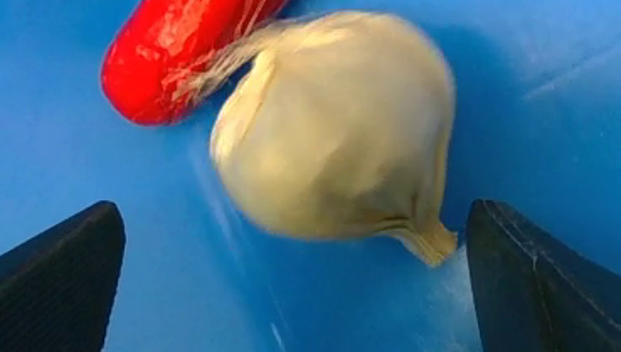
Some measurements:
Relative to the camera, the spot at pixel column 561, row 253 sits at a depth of 11 cm.
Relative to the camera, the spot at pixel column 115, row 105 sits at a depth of 17 cm.
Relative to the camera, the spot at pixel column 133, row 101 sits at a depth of 17 cm.
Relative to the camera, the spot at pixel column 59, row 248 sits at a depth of 11 cm.
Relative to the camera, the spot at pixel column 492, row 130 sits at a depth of 15 cm.
